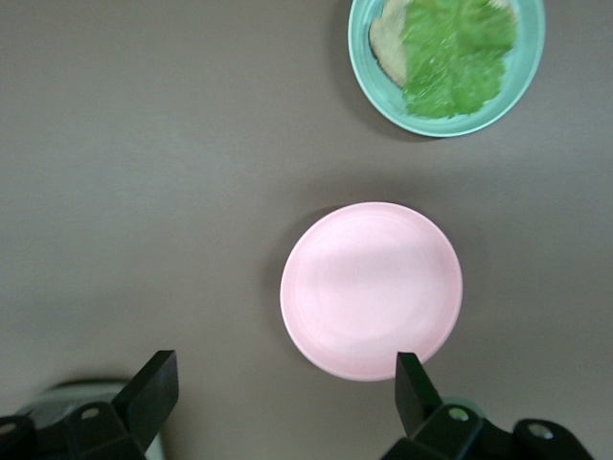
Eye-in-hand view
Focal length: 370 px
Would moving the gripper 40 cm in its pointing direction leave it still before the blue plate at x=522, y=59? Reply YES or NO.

NO

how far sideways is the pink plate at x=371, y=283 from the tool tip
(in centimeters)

right by 8.0 cm

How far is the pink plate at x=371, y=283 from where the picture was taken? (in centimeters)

roughly 42.3 cm

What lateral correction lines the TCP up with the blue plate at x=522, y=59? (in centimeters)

right by 23.2 cm

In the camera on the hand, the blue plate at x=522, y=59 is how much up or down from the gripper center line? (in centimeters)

up by 22.4 cm

